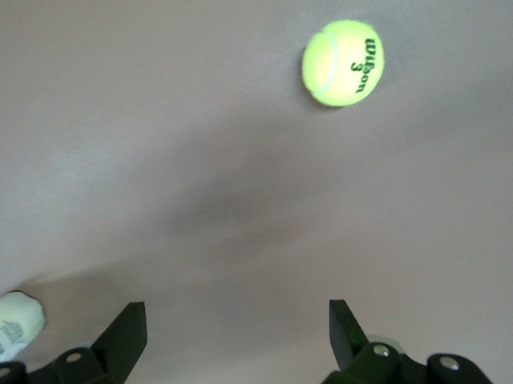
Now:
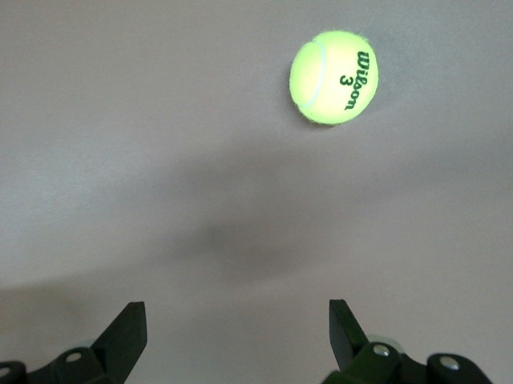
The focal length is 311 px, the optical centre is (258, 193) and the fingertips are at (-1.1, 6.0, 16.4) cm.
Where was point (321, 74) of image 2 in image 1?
[334, 62]
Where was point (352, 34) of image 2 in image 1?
[358, 22]
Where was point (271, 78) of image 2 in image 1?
[283, 66]
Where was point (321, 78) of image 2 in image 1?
[334, 66]
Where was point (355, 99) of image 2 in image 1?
[365, 83]
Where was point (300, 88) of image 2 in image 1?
[313, 76]
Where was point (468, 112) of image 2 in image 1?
[466, 83]
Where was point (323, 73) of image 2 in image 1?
[335, 62]
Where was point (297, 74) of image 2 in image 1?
[310, 64]
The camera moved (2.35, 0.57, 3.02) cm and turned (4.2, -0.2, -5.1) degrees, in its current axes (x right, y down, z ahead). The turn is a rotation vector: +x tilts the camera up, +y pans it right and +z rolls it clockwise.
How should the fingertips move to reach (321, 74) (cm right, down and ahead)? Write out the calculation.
Match in image 1: (334, 62)
Lens distortion: small
Corrected for the turn = (334, 62) rotated by (-4.2, 0.2, 5.1) degrees = (343, 95)
Parallax in x = 343 - 321 = 22 px
Pixels from centre = 343 - 258 = 85 px
Depth = (focal length * move right - pixels from centre * move ahead) / parallax = (311 * 2.35 - 85 * 3.02) / 22 = (730.85 - 256.7) / 22 = 474.15 / 22 = 21.6 cm
Right of the camera = (x - centre x) * depth / focal length = (321 - 258) * 21.6 / 311 = 4.4 cm
Down from the camera = (y - centre y) * depth / focal length = (74 - 193) * 21.6 / 311 = -8.3 cm
Offset = (right, down, depth) - fingertips = (4.4, -8.3, 21.6) - (-1.1, 6.0, 16.4) = (5.5, -14.3, 5.2) cm
Between the fingers? no
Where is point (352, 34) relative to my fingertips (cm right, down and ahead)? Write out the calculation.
Match in image 1: (358, 22)
Lens distortion: small
Corrected for the turn = (358, 22) rotated by (-4.2, 0.2, 5.1) degrees = (369, 60)
Parallax in y = 60 - 34 = 26 px
Pixels from centre = 60 - 193 = -133 px
Depth = (focal length * move down - pixels from centre * move ahead) / parallax = (311 * 0.57 - (-133) * 3.02) / 26 = (177.27 - (-401.66)) / 26 = 578.93 / 26 = 22.3 cm
Right of the camera = (x - centre x) * depth / focal length = (352 - 258) * 22.3 / 311 = 6.7 cm
Down from the camera = (y - centre y) * depth / focal length = (34 - 193) * 22.3 / 311 = -11.4 cm
Offset = (right, down, depth) - fingertips = (6.7, -11.4, 22.3) - (-1.1, 6.0, 16.4) = (7.8, -17.4, 5.9) cm
Between the fingers? no
